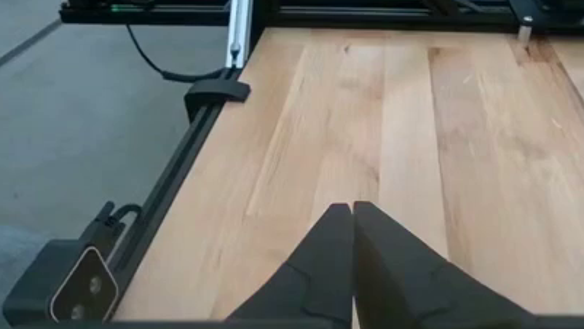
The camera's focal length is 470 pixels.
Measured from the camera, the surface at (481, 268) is 28.9 cm away.
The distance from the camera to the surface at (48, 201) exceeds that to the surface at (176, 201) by 123.3 cm.
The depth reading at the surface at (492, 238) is 30.7 cm.
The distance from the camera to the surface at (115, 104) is 204.2 cm.
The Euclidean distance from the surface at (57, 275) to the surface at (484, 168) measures 29.3 cm.
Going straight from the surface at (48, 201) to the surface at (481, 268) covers 158.5 cm.
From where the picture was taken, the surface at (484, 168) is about 35.9 cm away.
